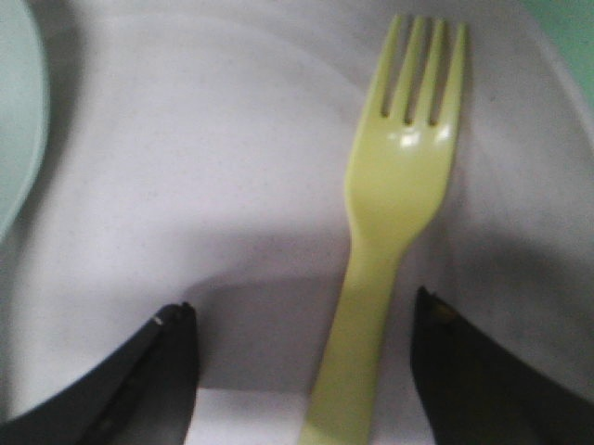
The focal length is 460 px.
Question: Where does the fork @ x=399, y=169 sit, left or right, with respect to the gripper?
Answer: Right.

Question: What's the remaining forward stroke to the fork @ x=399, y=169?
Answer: About 1.4 cm.

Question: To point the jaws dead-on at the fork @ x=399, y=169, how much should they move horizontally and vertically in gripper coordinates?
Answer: Right: 2.4 cm, up: 4.0 cm.

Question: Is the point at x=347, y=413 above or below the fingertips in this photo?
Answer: Below.

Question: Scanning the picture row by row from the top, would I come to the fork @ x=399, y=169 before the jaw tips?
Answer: Yes.

